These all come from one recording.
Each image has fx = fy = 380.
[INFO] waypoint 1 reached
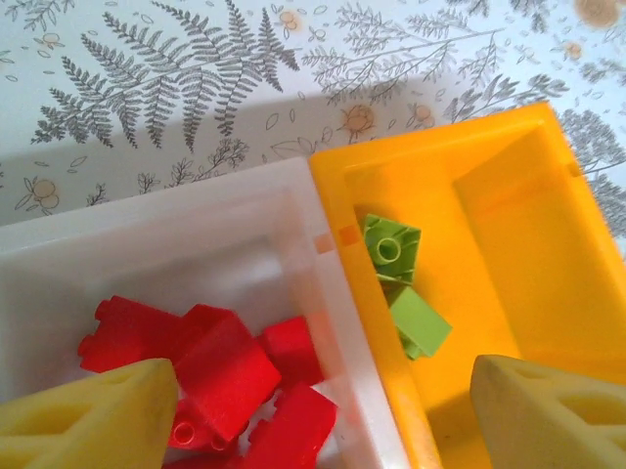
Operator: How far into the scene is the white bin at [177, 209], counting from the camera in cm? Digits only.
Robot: 13.3
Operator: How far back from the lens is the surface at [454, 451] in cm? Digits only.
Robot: 20.5
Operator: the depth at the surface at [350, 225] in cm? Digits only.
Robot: 14.2
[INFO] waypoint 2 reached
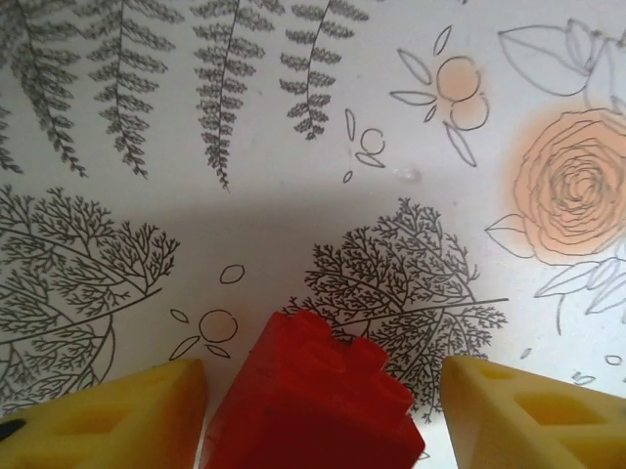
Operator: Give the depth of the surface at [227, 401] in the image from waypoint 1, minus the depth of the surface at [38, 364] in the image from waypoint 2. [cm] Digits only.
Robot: 5.5
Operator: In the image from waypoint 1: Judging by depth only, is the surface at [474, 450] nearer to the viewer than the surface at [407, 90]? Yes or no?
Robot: yes
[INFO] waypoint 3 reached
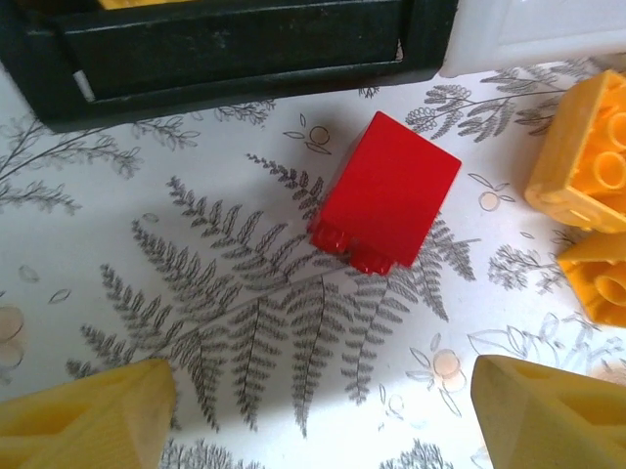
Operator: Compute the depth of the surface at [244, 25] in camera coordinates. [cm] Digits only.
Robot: 10.0
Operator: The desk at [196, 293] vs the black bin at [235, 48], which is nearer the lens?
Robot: black bin
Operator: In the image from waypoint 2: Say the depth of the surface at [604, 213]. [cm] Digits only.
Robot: 10.0
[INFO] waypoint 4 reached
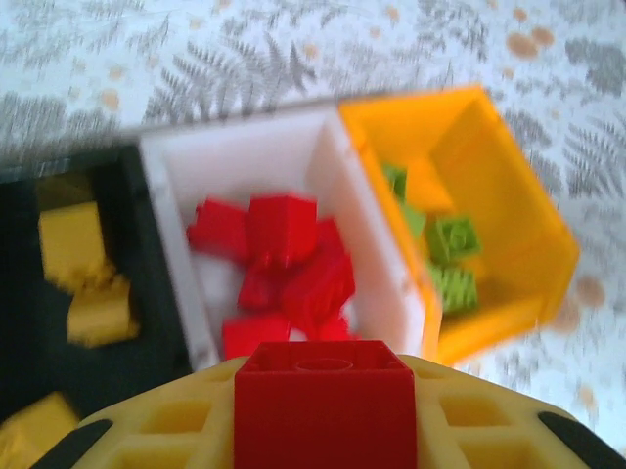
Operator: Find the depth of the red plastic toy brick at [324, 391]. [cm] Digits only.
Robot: 6.4
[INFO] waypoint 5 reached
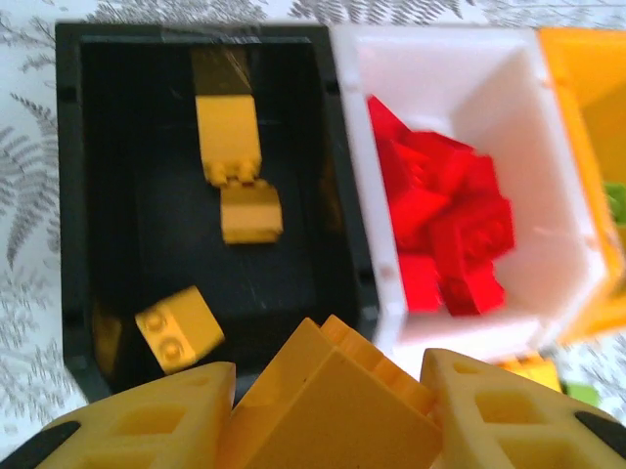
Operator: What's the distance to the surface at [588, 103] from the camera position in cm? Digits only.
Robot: 29.2
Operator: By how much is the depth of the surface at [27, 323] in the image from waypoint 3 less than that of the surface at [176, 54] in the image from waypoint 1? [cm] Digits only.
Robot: 10.6
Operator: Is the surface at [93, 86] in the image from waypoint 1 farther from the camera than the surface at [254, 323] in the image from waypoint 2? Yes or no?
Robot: yes
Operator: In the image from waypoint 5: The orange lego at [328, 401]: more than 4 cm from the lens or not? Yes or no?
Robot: yes
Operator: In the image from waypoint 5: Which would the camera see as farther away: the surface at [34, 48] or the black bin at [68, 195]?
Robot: surface at [34, 48]
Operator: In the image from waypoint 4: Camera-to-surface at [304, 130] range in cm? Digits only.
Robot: 24.1
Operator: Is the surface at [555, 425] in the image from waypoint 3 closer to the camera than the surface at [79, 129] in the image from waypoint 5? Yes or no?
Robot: yes
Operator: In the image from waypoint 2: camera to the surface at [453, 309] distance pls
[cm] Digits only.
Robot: 10.0
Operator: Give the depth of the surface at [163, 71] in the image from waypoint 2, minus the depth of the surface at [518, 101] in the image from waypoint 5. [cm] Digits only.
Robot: -13.7
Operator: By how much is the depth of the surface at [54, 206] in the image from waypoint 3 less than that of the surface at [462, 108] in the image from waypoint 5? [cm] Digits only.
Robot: 13.4
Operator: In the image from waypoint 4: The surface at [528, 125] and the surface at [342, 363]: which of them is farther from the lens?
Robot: surface at [528, 125]
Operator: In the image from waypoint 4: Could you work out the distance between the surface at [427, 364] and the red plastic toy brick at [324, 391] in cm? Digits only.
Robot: 3.1
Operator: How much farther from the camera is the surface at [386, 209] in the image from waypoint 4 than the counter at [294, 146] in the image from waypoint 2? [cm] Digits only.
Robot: 13.7
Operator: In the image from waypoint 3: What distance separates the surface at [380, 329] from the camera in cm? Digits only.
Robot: 14.2
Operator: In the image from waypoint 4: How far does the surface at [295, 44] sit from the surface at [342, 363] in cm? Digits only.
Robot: 35.4
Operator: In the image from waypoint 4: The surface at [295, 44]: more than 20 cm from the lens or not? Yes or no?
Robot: yes
